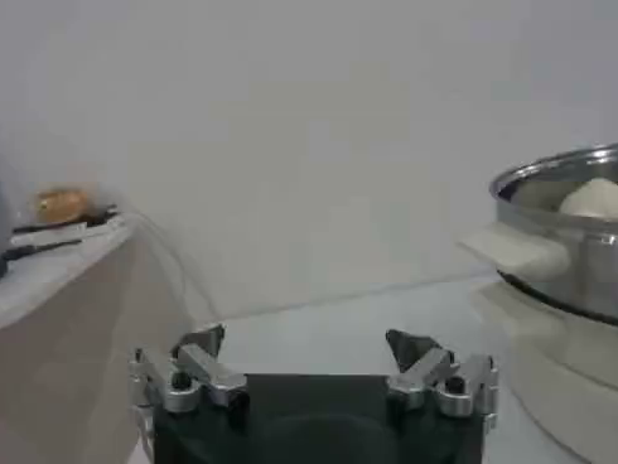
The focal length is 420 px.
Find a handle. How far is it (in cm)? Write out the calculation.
Pixel: (525, 255)
Endpoints: (469, 236), (566, 269)
Size in the image = √((566 − 469)² + (269 − 236)²) = 102 px
True size ≈ 8.1 cm
Distance from the camera = focal length × true size / size in the image = 420 × 8.1 / 102 = 33.4 cm
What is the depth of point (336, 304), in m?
0.72
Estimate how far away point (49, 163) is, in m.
0.73
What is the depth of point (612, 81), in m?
0.62
